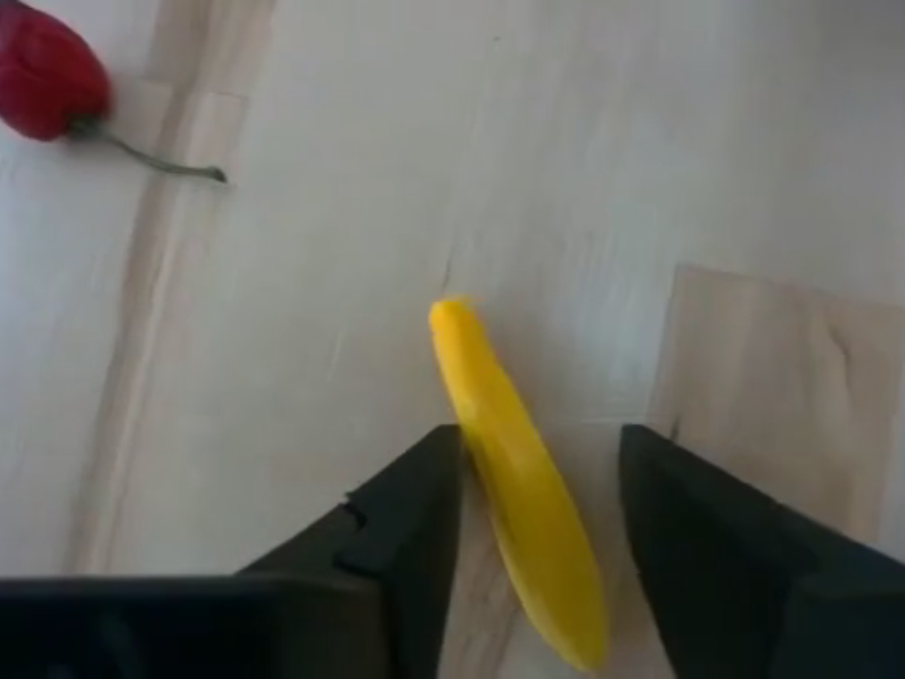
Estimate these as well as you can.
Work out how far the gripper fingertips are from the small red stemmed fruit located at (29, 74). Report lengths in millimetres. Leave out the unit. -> 112
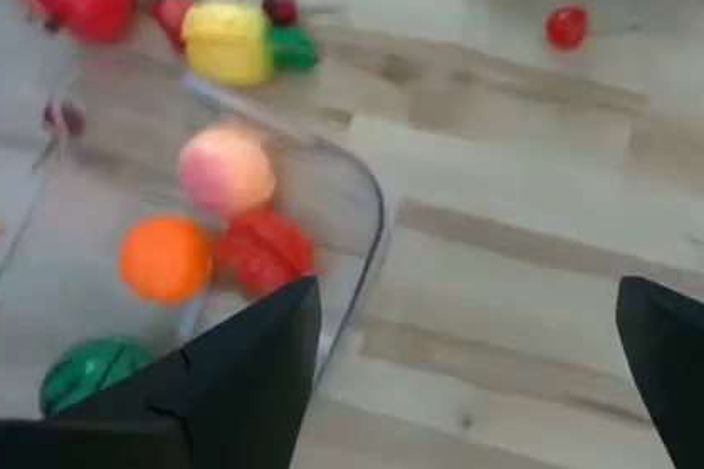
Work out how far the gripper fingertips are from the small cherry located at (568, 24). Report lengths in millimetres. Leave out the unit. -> 264
